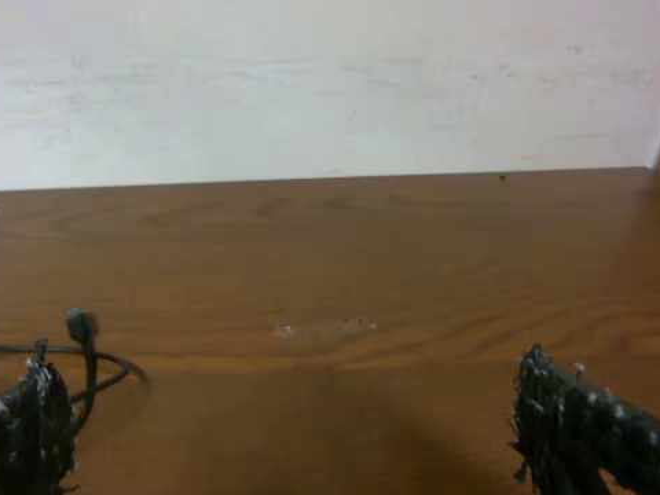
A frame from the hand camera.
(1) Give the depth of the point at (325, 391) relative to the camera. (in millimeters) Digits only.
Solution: 306
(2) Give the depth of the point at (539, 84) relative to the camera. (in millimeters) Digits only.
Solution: 607
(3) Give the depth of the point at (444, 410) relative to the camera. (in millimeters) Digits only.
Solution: 298
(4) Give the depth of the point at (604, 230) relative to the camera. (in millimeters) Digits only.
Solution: 507
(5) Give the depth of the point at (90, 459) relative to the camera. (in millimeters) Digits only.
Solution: 253
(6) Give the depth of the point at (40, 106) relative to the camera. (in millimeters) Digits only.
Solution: 516
